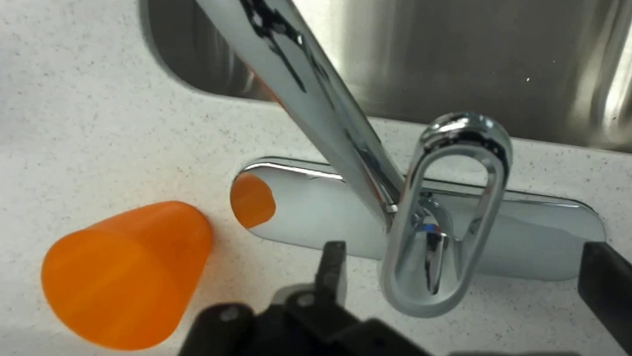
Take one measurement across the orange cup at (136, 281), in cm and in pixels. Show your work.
Actual size ≈ 7.7 cm
Edges: (110, 218), (161, 342)
Size in the image = √((161 − 110)² + (342 − 218)²) = 134 px
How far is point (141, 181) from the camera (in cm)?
30.2
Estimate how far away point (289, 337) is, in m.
0.112
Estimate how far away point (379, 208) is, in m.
0.235
